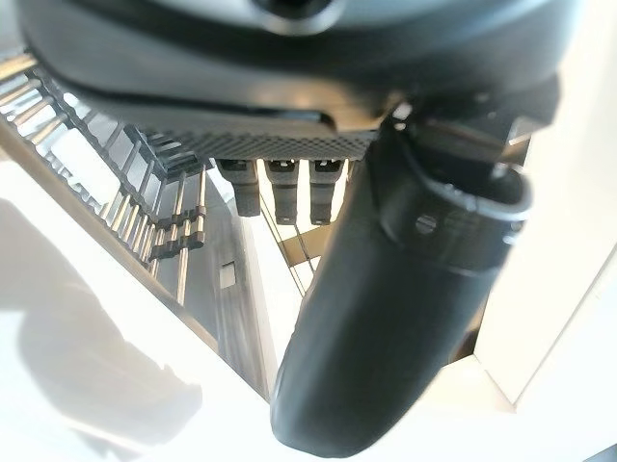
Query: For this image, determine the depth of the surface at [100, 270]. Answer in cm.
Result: 11
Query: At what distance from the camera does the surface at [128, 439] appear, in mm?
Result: 106
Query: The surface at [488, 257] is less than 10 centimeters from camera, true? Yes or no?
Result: Yes
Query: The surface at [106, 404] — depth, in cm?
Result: 10
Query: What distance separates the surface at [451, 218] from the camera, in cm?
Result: 5
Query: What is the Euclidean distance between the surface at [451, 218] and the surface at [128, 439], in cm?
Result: 13
